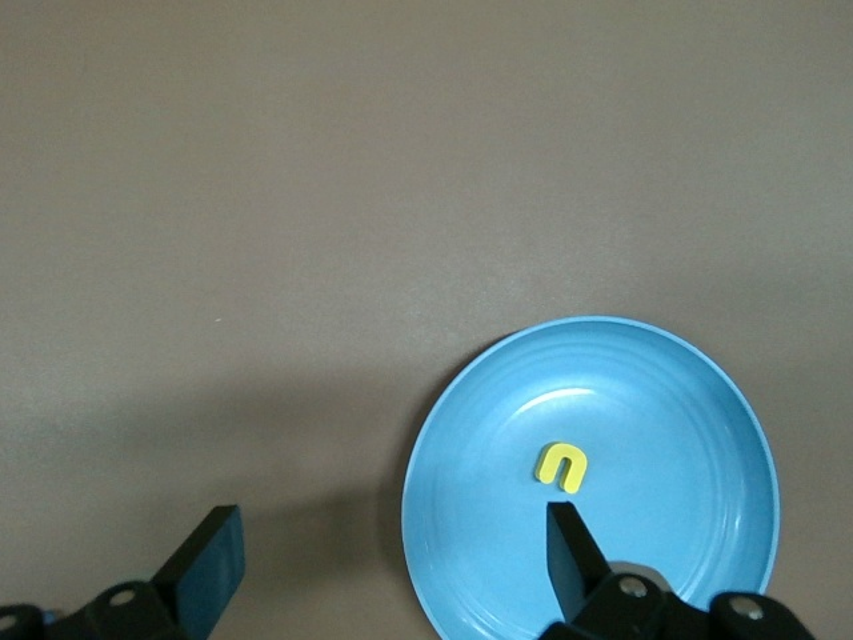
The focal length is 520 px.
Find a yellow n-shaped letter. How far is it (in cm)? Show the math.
Location: (557, 452)
Edge pixels: (541, 457), (584, 474)
Apparent size = √((584 - 541)² + (474 - 457)²) = 46 px
Actual size ≈ 2.4 cm
Distance from the camera = focal length × actual size / apparent size = 520 × 2.4 / 46 = 27.1 cm
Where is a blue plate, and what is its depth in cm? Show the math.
Location: (608, 400)
Edge pixels: (403, 504), (765, 440)
Apparent size = √((765 - 403)² + (504 - 440)²) = 368 px
Actual size ≈ 18.9 cm
Distance from the camera = focal length × actual size / apparent size = 520 × 18.9 / 368 = 26.7 cm
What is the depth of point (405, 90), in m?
0.291
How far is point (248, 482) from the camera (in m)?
0.269
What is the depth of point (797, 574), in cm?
29.2
